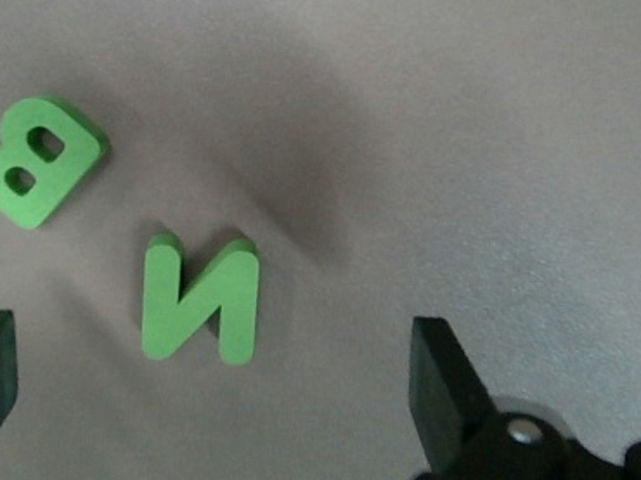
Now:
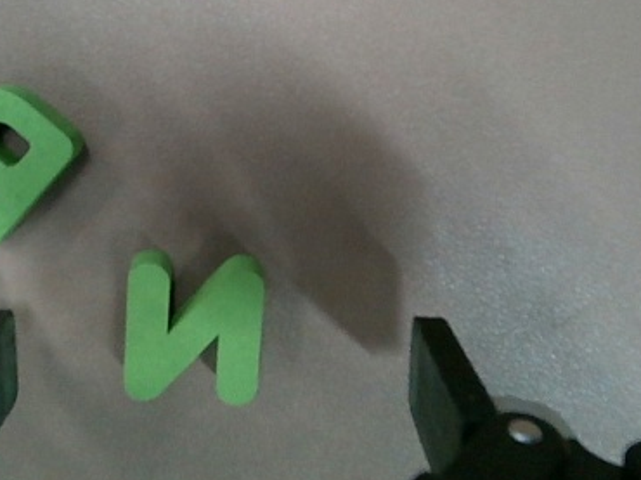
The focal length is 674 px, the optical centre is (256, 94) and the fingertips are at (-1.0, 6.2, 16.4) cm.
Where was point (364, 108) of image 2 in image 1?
[362, 102]
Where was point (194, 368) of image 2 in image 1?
[200, 333]
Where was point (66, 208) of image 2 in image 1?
[95, 197]
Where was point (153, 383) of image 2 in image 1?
[166, 345]
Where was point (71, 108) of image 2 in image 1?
[99, 113]
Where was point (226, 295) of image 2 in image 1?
[227, 273]
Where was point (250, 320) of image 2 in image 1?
[247, 295]
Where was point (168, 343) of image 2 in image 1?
[178, 312]
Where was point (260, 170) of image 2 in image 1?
[259, 166]
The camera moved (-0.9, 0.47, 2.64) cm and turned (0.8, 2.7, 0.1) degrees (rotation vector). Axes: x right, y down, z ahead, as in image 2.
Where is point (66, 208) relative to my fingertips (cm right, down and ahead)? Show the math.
Match in image 1: (95, 197)
Lens distortion: small
Corrected for the turn = (95, 197) rotated by (-0.8, -2.7, -0.1) degrees = (61, 208)
Parallax in x = 61 - 66 = -5 px, too small to triangulate
Estimated depth: about 15.0 cm
Right of the camera = (x - centre x) * depth / focal length = (66 - 256) * 15.0 / 674 = -4.2 cm
Down from the camera = (y - centre y) * depth / focal length = (208 - 94) * 15.0 / 674 = 2.5 cm
From the fingertips = (right, down, depth) - fingertips = (-4.2, 2.5, 15.0) - (-1.0, 6.2, 16.4) = (-3.2, -3.7, -1.4) cm
Would closing now pinch that exact spot? no
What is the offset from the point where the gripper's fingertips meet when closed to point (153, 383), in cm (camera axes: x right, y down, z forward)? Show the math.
Match in image 1: (166, 345)
Lens distortion: small
Corrected for the turn = (166, 345) rotated by (-0.8, -2.7, -0.1) degrees = (133, 358)
Parallax in y = 358 - 383 = -25 px
Pixels from centre = 358 - 94 = 264 px
Depth = (focal length * move down - pixels from centre * move ahead) / parallax = (674 * 0.47 - 264 * 2.64) / (-25) = (316.78 - 696.96) / (-25) = -380.18 / (-25) = 15.2 cm
Right of the camera = (x - centre x) * depth / focal length = (153 - 256) * 15.2 / 674 = -2.3 cm
Down from the camera = (y - centre y) * depth / focal length = (383 - 94) * 15.2 / 674 = 6.5 cm
From the fingertips = (right, down, depth) - fingertips = (-2.3, 6.5, 15.2) - (-1.0, 6.2, 16.4) = (-1.3, 0.3, -1.2) cm
Would closing now pinch that exact spot? yes
